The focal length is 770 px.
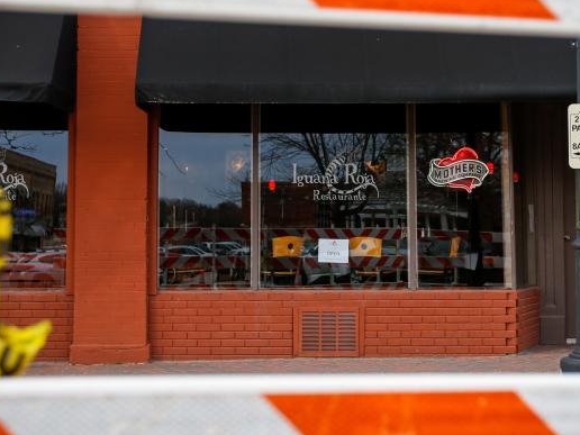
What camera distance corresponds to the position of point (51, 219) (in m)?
9.06

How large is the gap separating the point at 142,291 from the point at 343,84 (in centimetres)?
323

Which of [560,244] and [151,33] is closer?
[151,33]

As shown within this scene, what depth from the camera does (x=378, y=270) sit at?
9.16 meters

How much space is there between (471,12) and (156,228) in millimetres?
7470

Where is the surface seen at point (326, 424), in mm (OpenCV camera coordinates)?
(87, 487, 1845)

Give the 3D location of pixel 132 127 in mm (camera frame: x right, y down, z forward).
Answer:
(-1791, -1026, 8760)

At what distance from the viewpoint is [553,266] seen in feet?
32.3

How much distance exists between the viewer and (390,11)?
1.87 meters

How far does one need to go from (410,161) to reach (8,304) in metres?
4.90

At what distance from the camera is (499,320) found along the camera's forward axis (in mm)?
8918

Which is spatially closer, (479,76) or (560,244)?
(479,76)

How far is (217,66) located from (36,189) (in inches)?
106

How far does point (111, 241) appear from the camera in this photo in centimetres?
876

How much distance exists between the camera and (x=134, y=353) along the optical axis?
8.74 m

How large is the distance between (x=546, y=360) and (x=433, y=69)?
11.6 feet

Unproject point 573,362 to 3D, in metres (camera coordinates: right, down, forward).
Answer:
(2.59, 1.32, 7.03)

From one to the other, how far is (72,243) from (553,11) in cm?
771

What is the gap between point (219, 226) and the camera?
916cm

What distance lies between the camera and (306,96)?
8.08m
